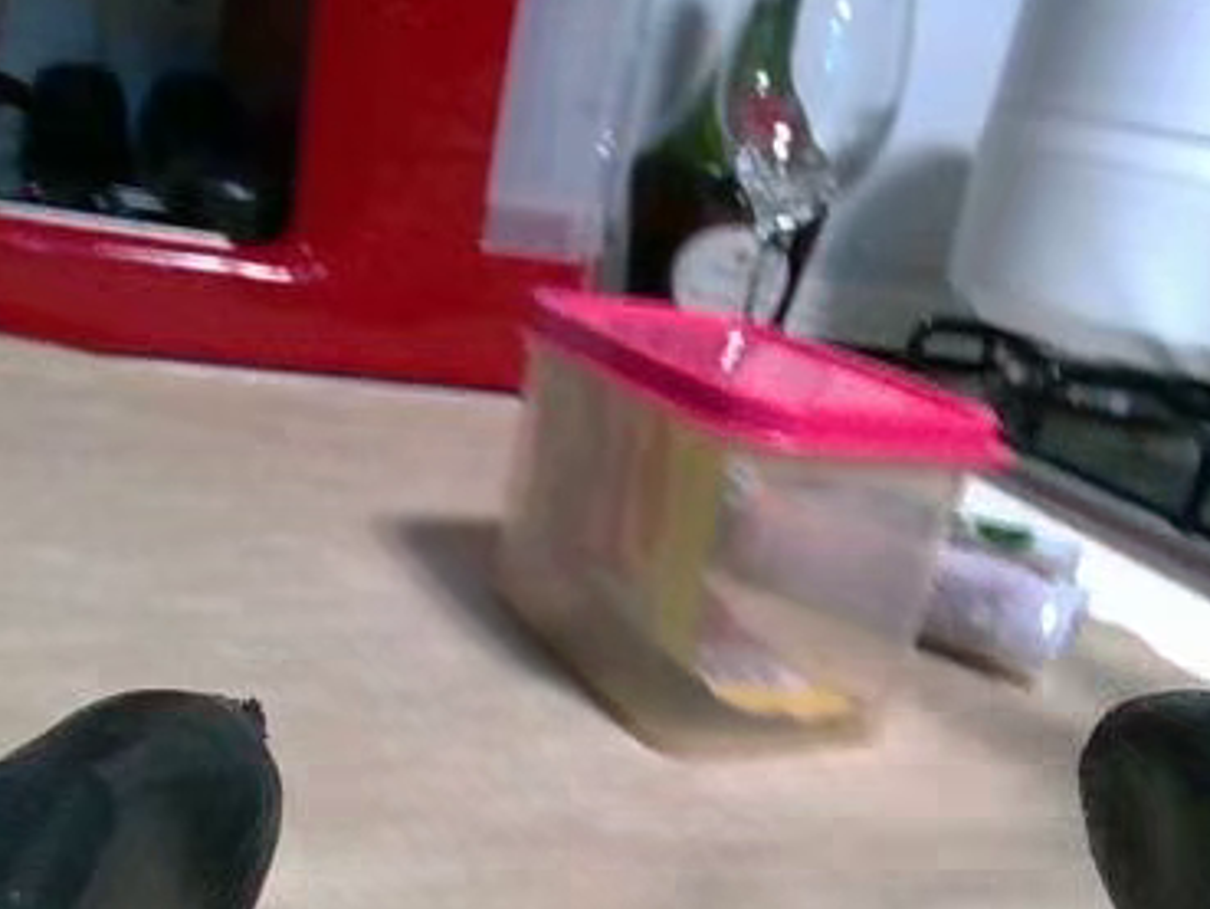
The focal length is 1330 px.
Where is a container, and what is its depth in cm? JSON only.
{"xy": [736, 510], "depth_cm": 22.4}
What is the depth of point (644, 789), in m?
0.219
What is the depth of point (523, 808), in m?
0.206
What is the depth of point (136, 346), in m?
0.437
